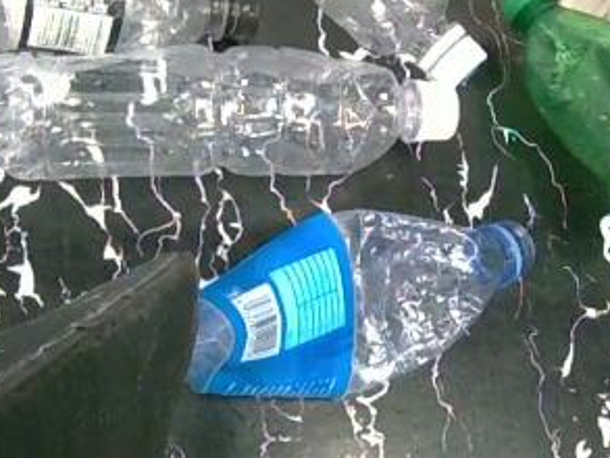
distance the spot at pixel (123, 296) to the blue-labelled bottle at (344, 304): 23 centimetres.
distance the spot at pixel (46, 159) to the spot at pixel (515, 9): 25 centimetres.
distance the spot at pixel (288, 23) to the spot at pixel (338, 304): 18 centimetres.
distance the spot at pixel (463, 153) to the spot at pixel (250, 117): 13 centimetres.
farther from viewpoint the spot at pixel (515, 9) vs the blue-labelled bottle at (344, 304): The spot at pixel (515, 9).
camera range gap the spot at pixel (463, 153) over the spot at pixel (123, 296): 31 centimetres.
